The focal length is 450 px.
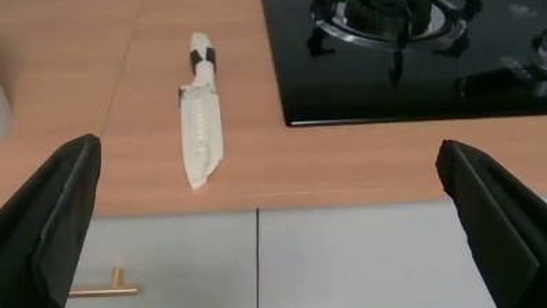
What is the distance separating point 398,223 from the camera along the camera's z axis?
0.471 m

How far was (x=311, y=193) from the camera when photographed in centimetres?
41.4

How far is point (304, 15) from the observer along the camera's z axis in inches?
25.97

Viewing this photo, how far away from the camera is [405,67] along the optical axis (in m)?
0.564

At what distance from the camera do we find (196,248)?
1.560 ft

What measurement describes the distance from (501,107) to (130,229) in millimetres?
420

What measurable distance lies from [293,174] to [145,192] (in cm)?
13.8

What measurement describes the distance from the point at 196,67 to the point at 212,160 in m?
0.163

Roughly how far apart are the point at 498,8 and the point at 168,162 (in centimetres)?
55.2

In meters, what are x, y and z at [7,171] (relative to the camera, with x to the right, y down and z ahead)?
(-0.254, 0.017, 0.409)

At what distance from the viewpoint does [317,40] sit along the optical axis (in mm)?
608

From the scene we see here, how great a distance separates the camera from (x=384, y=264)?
1.758 feet

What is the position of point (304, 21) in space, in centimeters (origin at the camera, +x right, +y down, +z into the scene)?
(4.3, -18.9, 64.8)

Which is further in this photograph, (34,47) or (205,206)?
(34,47)

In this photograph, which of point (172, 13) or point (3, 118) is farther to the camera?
point (172, 13)

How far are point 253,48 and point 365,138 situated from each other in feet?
0.700

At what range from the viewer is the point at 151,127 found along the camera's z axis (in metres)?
0.464

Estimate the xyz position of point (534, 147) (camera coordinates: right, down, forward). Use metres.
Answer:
(0.263, -0.007, 0.473)

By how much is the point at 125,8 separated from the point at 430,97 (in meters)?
0.463

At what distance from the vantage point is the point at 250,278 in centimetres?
53.7
